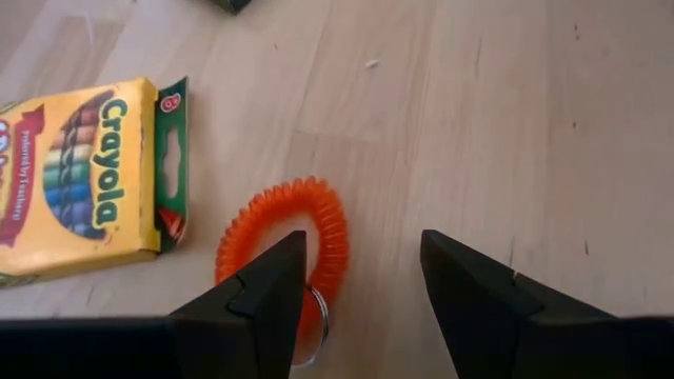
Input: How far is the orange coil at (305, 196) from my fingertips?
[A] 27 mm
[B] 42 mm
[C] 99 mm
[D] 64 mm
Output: A
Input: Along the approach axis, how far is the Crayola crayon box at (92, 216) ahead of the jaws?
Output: 9 mm
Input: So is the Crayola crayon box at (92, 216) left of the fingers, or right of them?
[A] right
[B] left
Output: B
